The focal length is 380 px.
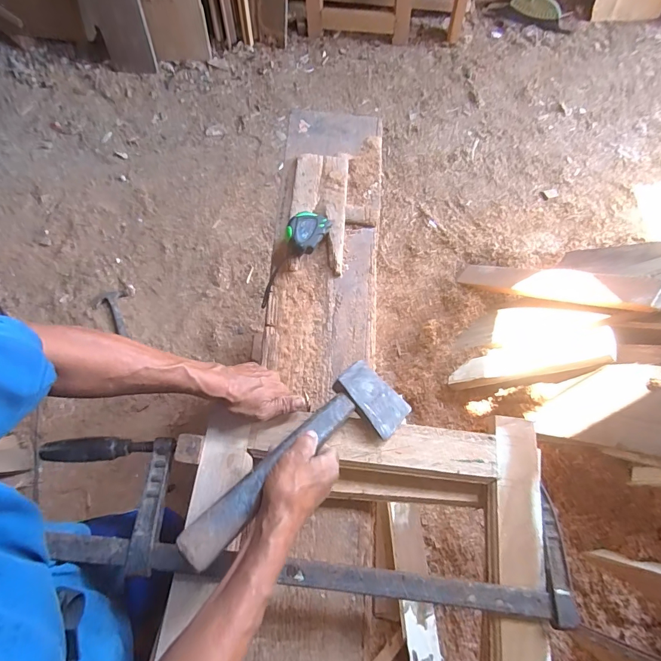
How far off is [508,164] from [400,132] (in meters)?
0.47

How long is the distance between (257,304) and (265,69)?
1079 mm

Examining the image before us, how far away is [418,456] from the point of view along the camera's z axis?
54.7 cm

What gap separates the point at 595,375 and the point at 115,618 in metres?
1.05

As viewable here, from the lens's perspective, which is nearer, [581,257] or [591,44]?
[581,257]

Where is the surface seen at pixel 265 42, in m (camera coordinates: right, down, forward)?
(-0.294, -1.295, 1.729)

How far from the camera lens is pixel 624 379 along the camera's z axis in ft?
2.87

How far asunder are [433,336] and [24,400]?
1.12 meters

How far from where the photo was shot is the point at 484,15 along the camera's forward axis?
1.86 metres

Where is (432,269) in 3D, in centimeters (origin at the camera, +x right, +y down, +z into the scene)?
(38.1, -22.5, 142.8)

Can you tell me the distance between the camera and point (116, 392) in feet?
1.48

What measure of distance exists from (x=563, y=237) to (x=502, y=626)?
1364 mm

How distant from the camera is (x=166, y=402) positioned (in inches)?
49.46

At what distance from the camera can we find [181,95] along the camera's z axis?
161.3 centimetres

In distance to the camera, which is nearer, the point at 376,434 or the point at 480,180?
the point at 376,434

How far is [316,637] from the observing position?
0.52 m

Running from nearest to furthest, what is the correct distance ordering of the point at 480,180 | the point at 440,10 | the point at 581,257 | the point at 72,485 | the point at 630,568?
the point at 630,568
the point at 72,485
the point at 581,257
the point at 480,180
the point at 440,10

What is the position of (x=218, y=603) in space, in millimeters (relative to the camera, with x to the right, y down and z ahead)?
(-103, 250, 352)

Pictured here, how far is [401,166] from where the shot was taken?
159.8cm

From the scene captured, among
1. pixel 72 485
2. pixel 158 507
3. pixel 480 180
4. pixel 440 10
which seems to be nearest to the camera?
pixel 158 507

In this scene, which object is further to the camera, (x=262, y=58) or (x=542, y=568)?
(x=262, y=58)

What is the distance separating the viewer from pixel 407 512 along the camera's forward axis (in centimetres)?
101.0

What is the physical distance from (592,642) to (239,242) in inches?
57.08
